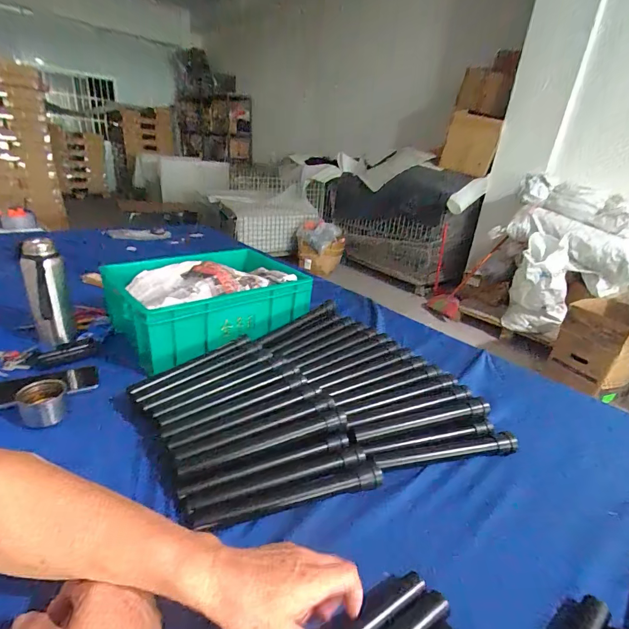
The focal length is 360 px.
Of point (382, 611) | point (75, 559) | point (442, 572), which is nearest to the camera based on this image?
point (75, 559)

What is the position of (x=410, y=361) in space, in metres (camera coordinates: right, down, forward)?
(0.193, 0.095, 0.718)

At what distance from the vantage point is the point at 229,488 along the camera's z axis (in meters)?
0.464

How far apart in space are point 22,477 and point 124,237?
1359 millimetres

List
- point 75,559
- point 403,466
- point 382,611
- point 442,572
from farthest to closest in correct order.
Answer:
point 403,466
point 442,572
point 382,611
point 75,559

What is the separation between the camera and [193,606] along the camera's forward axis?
0.296 metres

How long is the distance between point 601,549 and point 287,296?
2.157 ft

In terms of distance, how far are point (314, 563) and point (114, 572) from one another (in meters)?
0.168

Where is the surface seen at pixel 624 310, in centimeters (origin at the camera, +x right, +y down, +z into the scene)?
(145.8, -1.8, 169.4)

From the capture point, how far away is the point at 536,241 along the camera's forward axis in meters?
2.341

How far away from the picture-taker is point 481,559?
431mm

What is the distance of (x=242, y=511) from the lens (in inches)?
17.36

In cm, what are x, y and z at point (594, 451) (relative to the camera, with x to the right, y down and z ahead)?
(46.5, 22.7, 59.7)

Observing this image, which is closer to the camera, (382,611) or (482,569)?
(382,611)

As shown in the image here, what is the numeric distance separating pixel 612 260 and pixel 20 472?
2692 mm

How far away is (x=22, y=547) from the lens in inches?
11.24

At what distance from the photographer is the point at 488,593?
40.5 cm

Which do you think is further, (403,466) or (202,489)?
(403,466)

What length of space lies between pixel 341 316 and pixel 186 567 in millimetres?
610

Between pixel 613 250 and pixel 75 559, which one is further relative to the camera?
pixel 613 250

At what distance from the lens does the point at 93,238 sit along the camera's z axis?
4.696ft

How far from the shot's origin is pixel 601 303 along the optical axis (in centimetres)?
182.0

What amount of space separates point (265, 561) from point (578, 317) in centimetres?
194.4
